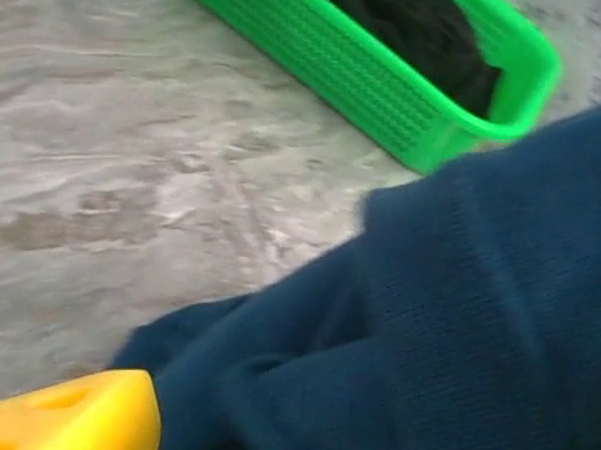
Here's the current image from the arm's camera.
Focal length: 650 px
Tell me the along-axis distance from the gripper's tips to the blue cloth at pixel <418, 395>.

0.3 inches in the pointing direction.

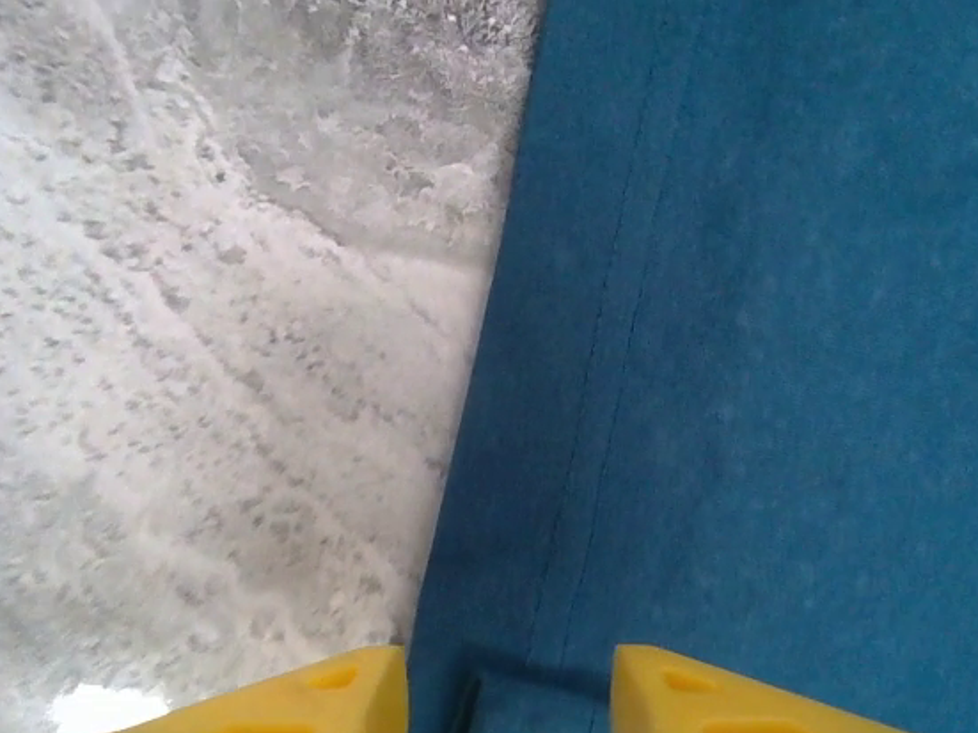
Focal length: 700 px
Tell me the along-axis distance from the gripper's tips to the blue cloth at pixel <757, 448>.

1.6 inches in the pointing direction.

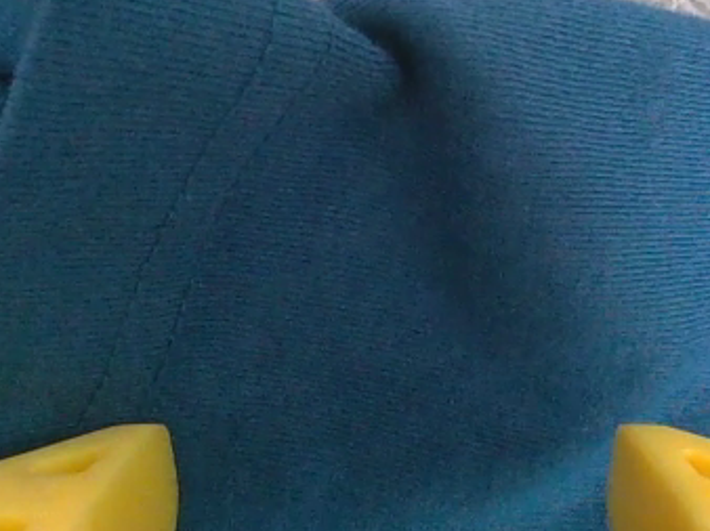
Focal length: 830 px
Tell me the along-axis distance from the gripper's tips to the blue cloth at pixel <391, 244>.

0.6 inches in the pointing direction.

